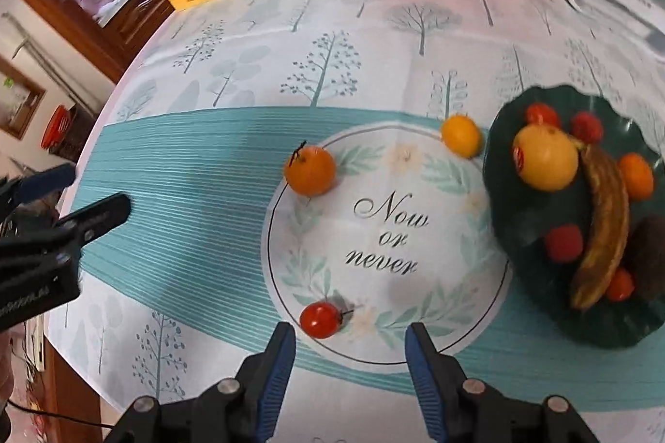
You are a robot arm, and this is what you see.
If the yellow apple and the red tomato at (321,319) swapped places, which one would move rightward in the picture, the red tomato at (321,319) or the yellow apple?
The red tomato.
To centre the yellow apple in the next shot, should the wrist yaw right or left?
Right.
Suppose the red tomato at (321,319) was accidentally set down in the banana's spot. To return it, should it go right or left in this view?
Left.
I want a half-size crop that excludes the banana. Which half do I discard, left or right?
Right.
